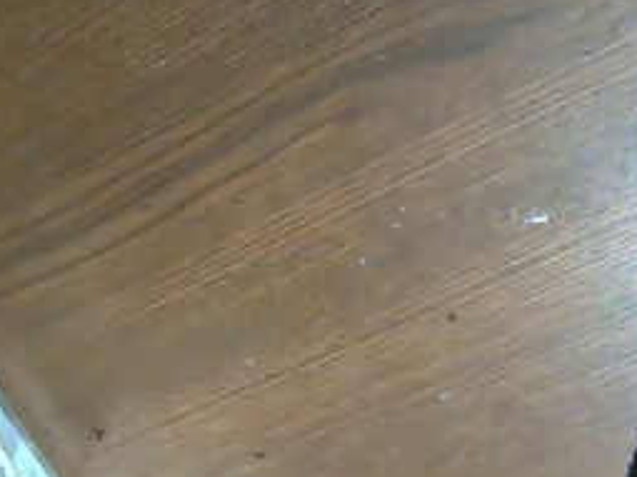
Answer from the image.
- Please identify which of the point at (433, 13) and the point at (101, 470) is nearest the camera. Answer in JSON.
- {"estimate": "point at (433, 13)"}
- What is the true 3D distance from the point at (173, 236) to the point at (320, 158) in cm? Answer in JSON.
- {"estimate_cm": 5.8}
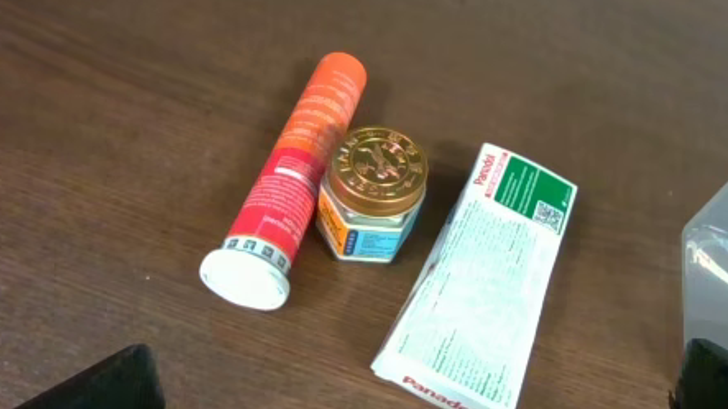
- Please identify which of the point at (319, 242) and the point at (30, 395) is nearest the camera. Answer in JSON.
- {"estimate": "point at (30, 395)"}
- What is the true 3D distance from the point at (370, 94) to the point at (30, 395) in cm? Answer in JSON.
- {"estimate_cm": 20.6}
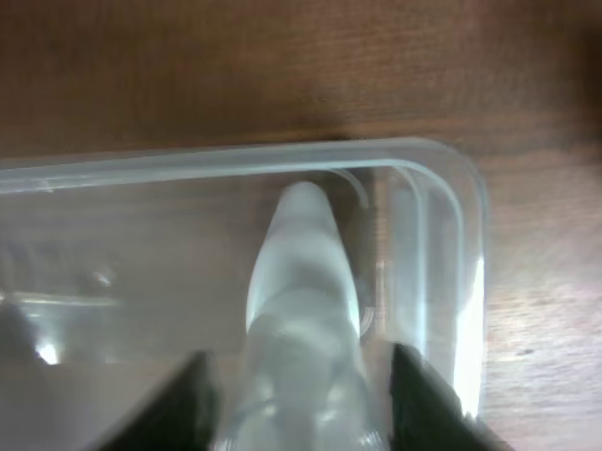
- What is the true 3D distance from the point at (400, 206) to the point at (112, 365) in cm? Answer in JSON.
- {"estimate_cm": 18.9}
